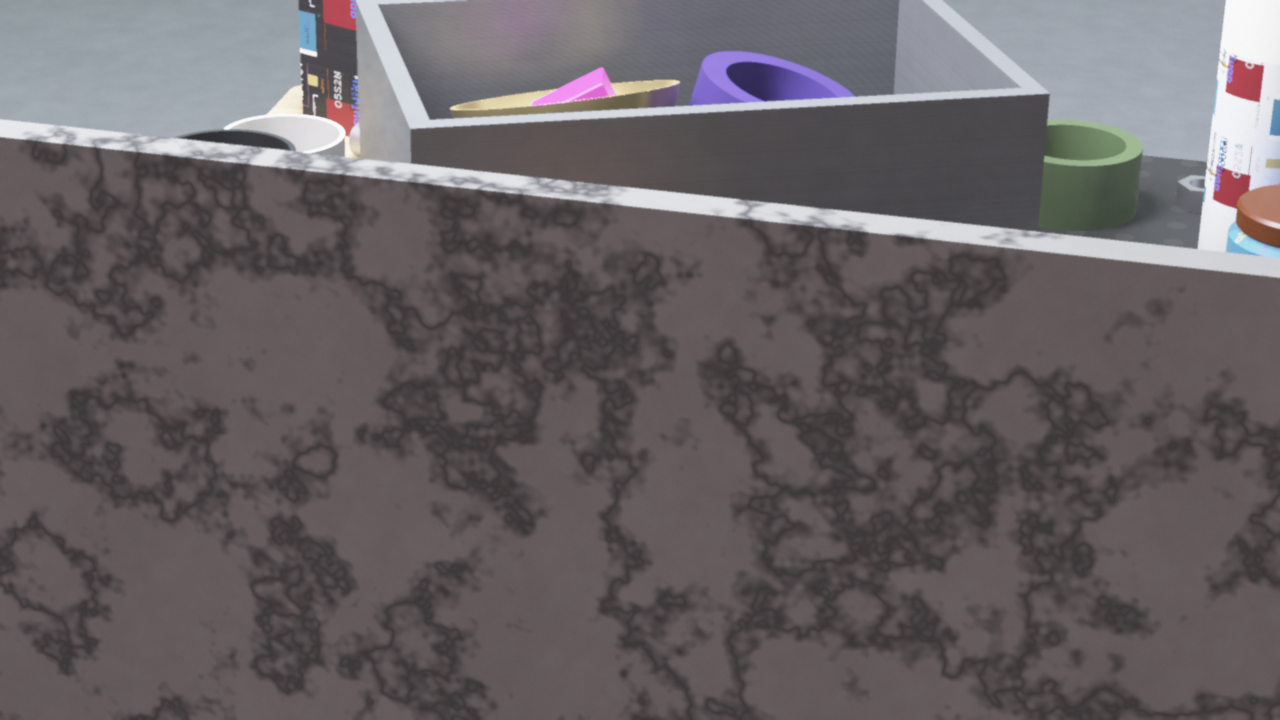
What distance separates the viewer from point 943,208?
152.5 cm

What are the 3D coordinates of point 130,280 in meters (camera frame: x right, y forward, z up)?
(-0.216, 1.081, 0.034)

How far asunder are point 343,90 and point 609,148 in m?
0.503

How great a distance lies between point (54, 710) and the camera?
3.885ft

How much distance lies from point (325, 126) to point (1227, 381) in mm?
811

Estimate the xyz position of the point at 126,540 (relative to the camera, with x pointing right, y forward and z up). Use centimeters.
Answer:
(-22.8, 113.5, -8.0)

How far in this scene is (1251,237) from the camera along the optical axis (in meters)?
1.502

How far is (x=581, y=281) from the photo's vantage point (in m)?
1.027

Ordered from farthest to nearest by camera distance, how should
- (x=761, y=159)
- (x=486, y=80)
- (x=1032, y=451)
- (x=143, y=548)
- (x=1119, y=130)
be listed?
(x=1119, y=130), (x=486, y=80), (x=761, y=159), (x=143, y=548), (x=1032, y=451)

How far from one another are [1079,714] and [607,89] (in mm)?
665

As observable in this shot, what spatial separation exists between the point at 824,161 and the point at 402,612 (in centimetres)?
49.2

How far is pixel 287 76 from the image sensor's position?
4.313 m

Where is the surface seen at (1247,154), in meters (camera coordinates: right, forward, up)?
(0.397, 1.670, 0.134)

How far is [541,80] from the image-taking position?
170.0 cm

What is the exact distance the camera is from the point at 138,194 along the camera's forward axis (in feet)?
3.490

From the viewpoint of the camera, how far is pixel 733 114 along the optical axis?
1471mm

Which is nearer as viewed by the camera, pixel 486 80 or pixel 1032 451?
pixel 1032 451

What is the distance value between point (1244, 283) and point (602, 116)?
0.569m

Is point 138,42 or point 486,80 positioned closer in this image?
point 486,80

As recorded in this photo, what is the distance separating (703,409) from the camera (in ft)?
3.397

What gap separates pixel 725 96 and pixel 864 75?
0.196 metres

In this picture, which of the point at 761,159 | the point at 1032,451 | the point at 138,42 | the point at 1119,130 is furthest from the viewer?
the point at 138,42
